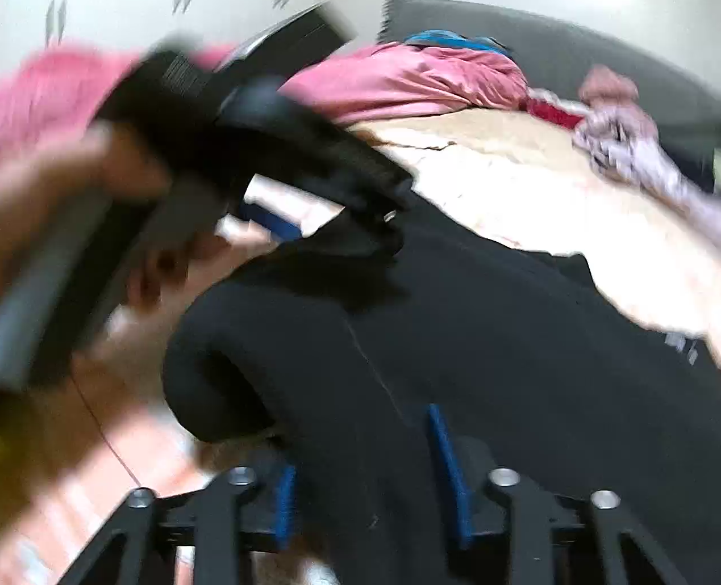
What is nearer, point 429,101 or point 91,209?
point 91,209

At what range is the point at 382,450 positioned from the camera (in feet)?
0.337

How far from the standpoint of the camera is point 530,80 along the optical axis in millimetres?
1421

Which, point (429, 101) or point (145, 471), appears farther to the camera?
point (429, 101)

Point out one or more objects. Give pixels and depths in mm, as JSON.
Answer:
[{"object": "garment", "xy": [433, 348], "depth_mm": 142}]

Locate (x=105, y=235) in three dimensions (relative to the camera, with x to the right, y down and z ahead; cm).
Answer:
(-8.9, -2.2, 9.7)

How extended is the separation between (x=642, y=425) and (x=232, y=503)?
7.06 inches

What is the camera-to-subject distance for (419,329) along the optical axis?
0.148 m

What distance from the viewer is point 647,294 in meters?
0.239

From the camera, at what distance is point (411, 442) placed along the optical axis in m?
0.109

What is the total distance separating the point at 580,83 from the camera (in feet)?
4.184

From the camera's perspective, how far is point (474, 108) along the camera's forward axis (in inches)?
43.21

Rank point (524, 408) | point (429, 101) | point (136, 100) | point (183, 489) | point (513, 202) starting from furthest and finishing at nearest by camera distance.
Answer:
point (429, 101) → point (513, 202) → point (524, 408) → point (183, 489) → point (136, 100)

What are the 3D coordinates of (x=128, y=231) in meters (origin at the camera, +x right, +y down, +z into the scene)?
(-0.083, -0.024, 0.104)

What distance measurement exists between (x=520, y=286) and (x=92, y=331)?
0.676 feet

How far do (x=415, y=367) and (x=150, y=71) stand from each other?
0.471 ft

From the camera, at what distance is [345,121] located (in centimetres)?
64.7

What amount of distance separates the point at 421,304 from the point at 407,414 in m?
0.058
